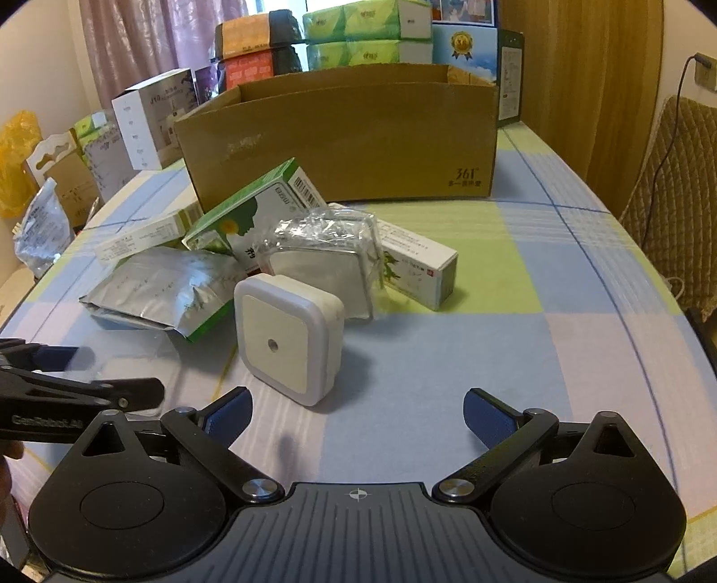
farther of the surface at (384,228) and the surface at (326,347) - the surface at (384,228)
the surface at (443,298) depth from viewpoint - 9 inches
viewer distance to the surface at (396,63) - 16 inches
